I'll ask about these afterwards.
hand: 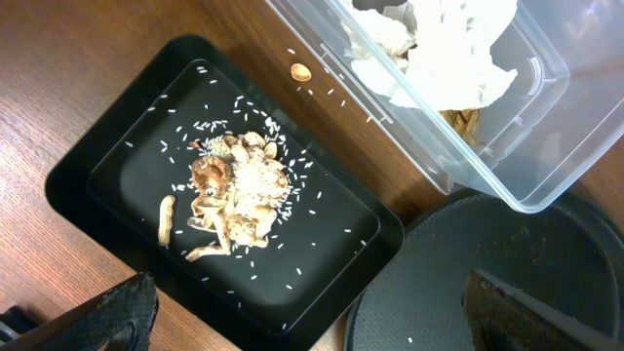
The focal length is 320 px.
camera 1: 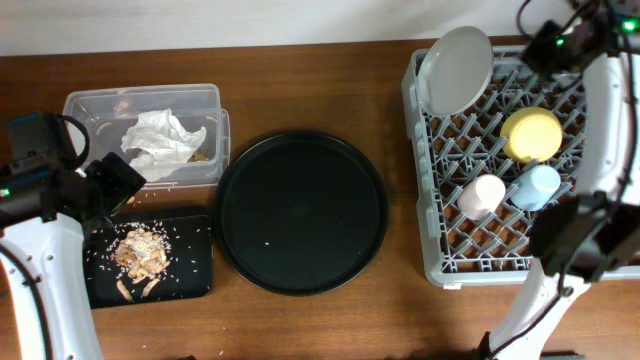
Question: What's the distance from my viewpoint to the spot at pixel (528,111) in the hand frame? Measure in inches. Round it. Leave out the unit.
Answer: 13

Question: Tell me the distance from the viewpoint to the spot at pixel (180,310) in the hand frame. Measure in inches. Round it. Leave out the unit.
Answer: 13

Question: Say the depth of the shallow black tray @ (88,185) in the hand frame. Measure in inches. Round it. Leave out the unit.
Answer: 12

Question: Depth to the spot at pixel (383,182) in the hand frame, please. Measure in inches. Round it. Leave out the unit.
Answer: 13

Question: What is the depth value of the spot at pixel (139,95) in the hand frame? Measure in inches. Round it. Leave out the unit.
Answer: 11

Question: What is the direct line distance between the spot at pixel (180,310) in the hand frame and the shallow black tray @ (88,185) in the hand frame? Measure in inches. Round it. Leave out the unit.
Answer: 6

